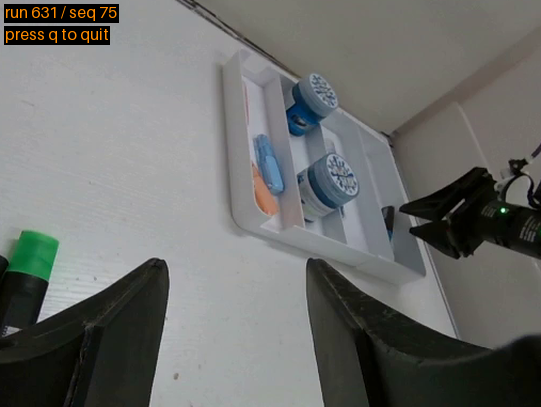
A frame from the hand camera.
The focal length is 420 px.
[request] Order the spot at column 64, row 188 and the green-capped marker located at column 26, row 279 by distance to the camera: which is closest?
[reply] green-capped marker located at column 26, row 279
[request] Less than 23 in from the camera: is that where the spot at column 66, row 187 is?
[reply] yep
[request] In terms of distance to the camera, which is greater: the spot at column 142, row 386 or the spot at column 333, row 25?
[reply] spot at column 333, row 25
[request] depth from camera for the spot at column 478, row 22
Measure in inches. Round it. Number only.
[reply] 30
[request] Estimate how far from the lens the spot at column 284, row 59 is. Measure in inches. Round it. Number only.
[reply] 30
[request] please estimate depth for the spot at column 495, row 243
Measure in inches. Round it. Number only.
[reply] 21
